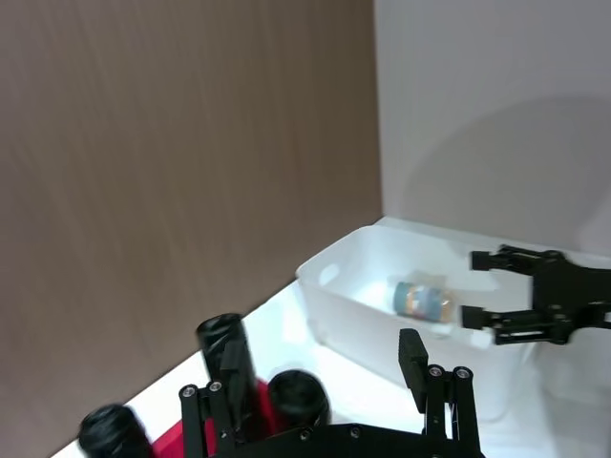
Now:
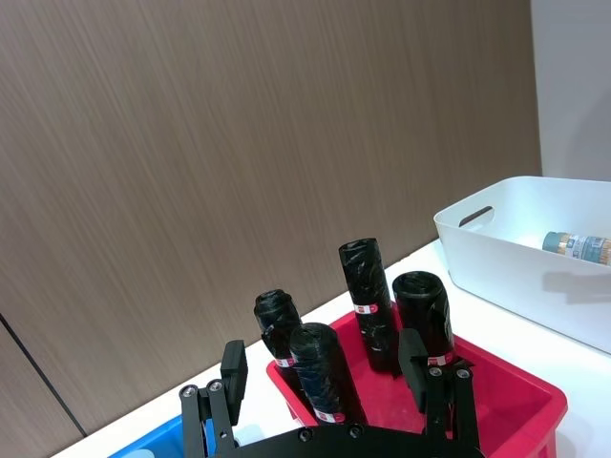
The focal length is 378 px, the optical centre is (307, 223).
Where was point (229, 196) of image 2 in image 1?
[42, 256]
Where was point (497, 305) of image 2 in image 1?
[357, 361]
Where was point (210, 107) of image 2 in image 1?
[11, 138]
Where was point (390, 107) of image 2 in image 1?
[250, 148]
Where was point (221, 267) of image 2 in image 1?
[26, 352]
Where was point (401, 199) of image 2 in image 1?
[259, 245]
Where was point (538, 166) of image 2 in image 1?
[379, 206]
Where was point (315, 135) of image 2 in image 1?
[164, 178]
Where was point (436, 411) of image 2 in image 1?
on the gripper
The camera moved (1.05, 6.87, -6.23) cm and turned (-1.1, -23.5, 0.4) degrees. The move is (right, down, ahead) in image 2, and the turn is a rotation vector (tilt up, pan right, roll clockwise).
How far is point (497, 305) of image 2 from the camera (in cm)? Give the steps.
Same point in image 1: (357, 361)
Lens distortion: small
Without the rotation = (357, 361) rotated by (1.1, 23.5, -0.4) degrees = (534, 373)
Disparity in y = 373 - 305 = 68 px
Pixels from centre = 373 - 223 = 150 px
Depth = (focal length · move down - pixels from centre · move ahead) / disparity = (378 · 6.87 - 150 · (-6.23)) / 68 = (2596.86 - (-934.5)) / 68 = 3531.36 / 68 = 51.9 cm
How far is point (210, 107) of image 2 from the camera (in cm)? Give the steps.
Same point in image 1: (11, 138)
Lens distortion: small
Without the rotation = (11, 138) rotated by (1.1, 23.5, -0.4) degrees = (208, 148)
Disparity in y = 148 - 107 = 41 px
Pixels from centre = 148 - 223 = -75 px
Depth = (focal length · move down - pixels from centre · move ahead) / disparity = (378 · 6.87 - (-75) · (-6.23)) / 41 = (2596.86 - 467.25) / 41 = 2129.61 / 41 = 51.9 cm
